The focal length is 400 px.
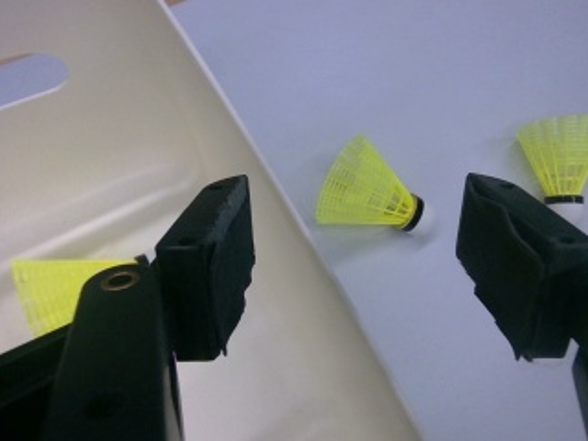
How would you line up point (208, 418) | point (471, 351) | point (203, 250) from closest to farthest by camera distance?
point (203, 250) < point (208, 418) < point (471, 351)

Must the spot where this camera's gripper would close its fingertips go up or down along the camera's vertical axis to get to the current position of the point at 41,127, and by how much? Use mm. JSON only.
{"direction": "up", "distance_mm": 45}

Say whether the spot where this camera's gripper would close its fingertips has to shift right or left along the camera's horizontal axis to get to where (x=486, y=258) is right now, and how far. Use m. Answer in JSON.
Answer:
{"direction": "right", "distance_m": 0.031}

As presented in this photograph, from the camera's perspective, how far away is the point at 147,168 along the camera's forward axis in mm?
284

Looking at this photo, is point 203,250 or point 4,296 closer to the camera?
point 203,250

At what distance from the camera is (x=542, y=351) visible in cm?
7.7

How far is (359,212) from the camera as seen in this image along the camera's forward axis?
0.250 meters

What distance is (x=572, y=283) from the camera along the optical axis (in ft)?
0.231

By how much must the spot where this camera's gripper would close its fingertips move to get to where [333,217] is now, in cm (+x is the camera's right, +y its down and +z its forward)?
(1.2, 0.3, 15.3)

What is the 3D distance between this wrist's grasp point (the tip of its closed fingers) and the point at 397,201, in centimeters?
16.5

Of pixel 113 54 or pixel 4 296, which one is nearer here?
pixel 113 54

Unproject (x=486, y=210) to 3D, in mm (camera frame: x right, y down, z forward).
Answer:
(45, -2, 90)

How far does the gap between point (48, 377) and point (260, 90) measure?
11.32 inches

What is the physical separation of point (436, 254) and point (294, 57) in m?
0.200

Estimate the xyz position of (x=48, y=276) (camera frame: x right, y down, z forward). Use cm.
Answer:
(-12.3, 2.8, 21.2)

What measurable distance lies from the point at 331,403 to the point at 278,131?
0.198 metres

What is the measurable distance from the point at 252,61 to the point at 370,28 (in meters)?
0.113

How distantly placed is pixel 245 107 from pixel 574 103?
297mm

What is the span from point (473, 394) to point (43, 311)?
0.255 m

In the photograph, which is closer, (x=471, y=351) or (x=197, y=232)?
(x=197, y=232)

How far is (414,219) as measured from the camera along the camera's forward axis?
267mm

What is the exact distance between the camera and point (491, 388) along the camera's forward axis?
255 mm

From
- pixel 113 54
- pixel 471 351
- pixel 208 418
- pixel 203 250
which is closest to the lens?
pixel 203 250

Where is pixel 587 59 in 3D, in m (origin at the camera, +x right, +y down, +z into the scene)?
(0.286, -0.157, 0.363)

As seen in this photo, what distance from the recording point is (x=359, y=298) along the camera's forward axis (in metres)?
0.270

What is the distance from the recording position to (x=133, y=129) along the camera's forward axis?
0.252m

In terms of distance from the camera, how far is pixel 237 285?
94 mm
